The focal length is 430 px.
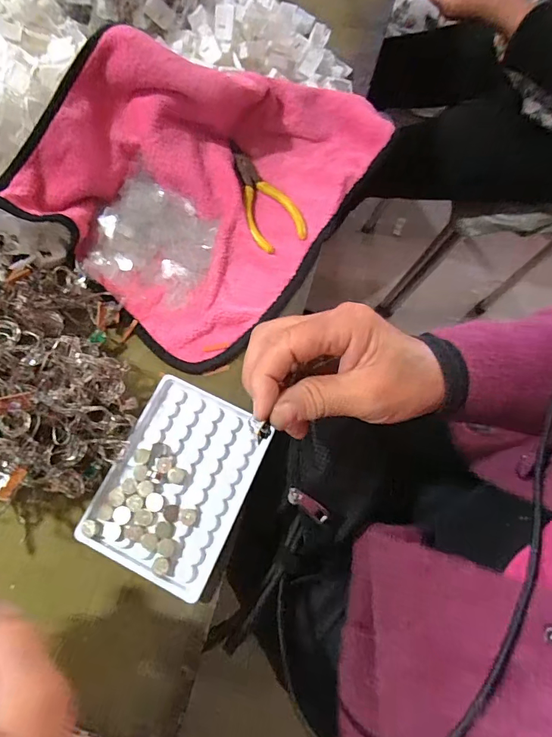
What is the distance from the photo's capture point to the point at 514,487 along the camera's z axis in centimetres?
33.2

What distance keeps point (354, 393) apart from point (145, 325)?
7.28 inches

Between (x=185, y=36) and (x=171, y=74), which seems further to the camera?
(x=185, y=36)

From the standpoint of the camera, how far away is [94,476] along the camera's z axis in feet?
0.972

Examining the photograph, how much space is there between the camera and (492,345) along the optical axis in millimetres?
295

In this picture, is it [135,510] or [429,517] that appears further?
[429,517]

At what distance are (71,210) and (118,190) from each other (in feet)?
0.155

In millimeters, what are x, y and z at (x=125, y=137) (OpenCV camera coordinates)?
(-132, -202, 347)

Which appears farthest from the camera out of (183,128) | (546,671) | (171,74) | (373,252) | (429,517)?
(373,252)

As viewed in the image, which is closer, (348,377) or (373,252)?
(348,377)

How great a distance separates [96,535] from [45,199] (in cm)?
26.1

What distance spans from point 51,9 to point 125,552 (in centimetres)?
47.5

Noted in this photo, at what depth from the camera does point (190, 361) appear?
341 millimetres

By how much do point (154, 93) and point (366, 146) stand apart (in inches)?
8.53

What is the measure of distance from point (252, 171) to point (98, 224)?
0.155m

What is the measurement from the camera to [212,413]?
0.326 metres

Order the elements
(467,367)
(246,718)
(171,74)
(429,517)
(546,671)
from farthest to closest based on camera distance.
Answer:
(246,718)
(429,517)
(171,74)
(467,367)
(546,671)

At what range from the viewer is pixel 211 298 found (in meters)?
0.359

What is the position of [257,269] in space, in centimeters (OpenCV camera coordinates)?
(-1.9, -9.0, 37.3)

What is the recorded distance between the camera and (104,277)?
1.151 feet

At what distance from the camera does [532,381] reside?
0.293 m

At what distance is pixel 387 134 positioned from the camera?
434 millimetres

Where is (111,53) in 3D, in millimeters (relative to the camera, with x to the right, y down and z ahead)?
(-130, -247, 307)
